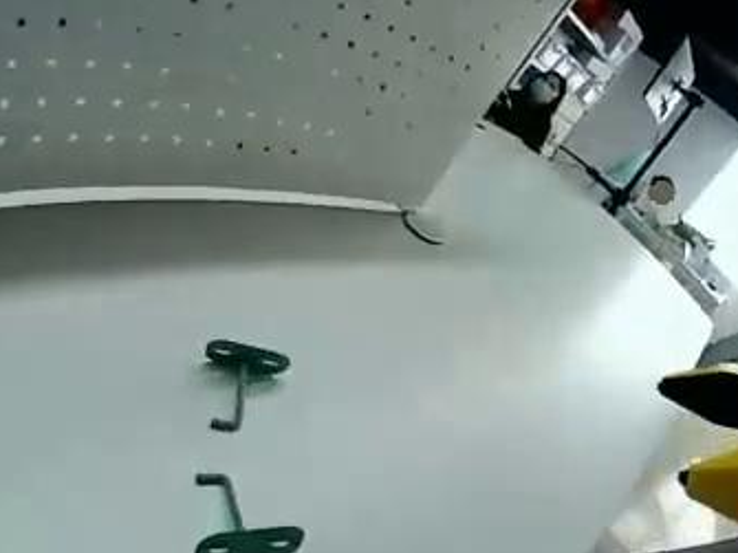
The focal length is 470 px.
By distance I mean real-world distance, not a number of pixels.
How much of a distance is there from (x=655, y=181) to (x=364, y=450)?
5.019 m

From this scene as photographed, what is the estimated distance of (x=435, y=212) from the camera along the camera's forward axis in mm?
571

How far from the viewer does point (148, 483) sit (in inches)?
6.45

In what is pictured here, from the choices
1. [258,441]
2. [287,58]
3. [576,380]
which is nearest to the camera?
[258,441]

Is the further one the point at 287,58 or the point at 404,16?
the point at 404,16

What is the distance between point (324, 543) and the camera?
0.179 meters

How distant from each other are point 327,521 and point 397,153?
1.144 ft

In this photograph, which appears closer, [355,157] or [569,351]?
[355,157]

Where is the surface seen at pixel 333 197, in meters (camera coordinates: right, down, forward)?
(-0.034, -0.077, 0.443)

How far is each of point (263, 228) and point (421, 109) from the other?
187 millimetres

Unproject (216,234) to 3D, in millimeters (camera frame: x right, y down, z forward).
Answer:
(-109, -33, 324)

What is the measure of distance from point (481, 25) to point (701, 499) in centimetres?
40.4

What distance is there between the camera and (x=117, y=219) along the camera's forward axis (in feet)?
0.945

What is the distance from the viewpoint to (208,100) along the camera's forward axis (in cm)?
29.8

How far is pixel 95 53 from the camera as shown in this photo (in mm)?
225

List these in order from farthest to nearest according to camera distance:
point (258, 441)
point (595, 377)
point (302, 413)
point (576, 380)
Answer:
point (595, 377) → point (576, 380) → point (302, 413) → point (258, 441)

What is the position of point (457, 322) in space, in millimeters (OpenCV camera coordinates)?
(74, 38, 384)

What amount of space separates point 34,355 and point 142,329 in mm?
62

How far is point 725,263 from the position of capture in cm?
406.6

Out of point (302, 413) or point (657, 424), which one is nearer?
point (302, 413)

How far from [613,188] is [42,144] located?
2100 millimetres

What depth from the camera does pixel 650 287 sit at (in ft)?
3.383

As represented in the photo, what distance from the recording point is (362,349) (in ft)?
0.982
